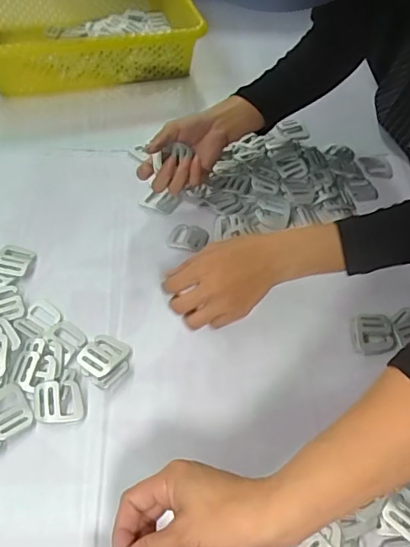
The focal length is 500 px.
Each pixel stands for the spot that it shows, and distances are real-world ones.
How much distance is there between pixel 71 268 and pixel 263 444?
30.1cm

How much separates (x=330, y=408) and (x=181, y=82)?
62.1cm

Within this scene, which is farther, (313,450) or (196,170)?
(196,170)

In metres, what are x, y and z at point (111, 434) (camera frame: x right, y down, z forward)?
(-0.088, 0.152, 0.473)

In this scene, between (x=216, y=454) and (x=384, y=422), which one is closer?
(x=384, y=422)

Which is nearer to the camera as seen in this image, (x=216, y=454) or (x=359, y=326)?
(x=216, y=454)

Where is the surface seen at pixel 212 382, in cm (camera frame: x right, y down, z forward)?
(0.8, 11.1, 51.2)

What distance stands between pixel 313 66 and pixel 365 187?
18.3 cm

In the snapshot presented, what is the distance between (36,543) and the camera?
1.353 feet

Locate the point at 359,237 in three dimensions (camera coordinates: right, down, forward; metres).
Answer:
(0.153, -0.035, 0.501)

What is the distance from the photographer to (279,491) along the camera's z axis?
0.309m

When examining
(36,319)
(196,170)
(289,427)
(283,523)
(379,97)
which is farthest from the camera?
(379,97)

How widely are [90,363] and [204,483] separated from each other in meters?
0.226

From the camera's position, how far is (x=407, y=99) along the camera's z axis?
30.13 inches

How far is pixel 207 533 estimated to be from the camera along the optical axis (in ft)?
1.008

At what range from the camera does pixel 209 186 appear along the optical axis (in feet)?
2.218

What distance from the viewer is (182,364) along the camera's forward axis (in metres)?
0.524

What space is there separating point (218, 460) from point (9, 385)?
0.213 metres

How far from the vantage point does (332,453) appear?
0.312 metres

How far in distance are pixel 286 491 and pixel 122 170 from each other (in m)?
0.512

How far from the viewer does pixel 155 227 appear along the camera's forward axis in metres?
0.644

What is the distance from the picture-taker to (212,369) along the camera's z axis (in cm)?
52.4

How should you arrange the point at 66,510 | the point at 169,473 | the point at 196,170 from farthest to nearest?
the point at 196,170, the point at 66,510, the point at 169,473
